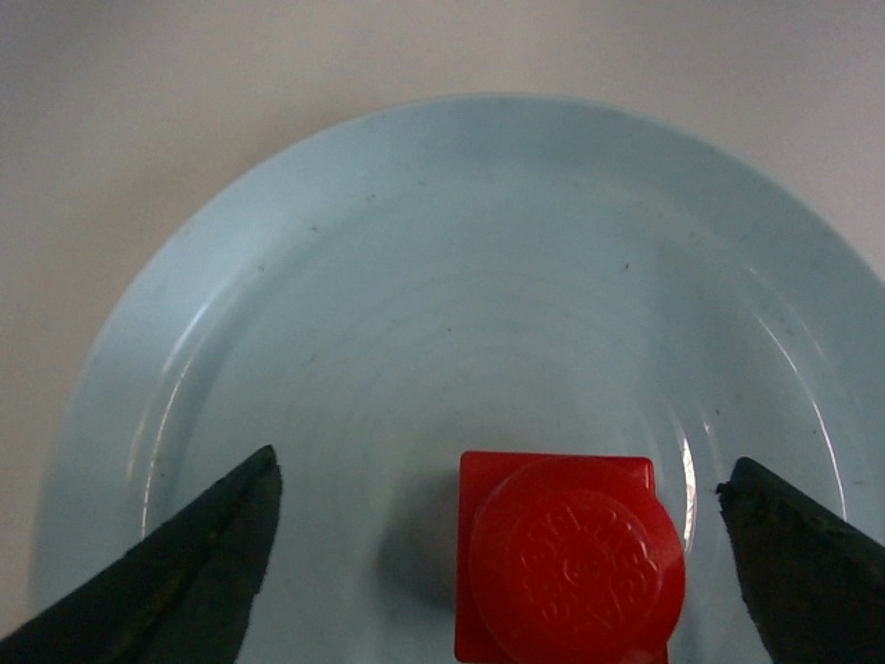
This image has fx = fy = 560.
to reach the pale blue plate at (346, 275) the gripper should move how much each direction in its frame
Give it in centimetres. A rough figure will do. Answer: left 4, up 2, forward 5
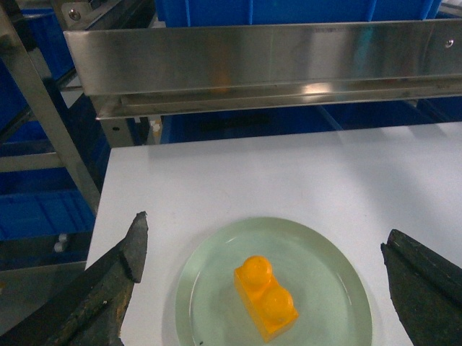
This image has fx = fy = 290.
to reach the pale green plate at (210, 289) the gripper should move how much each direction in its frame
Give it in centimetres. A rough figure will do. Answer: left 3, down 17, forward 12
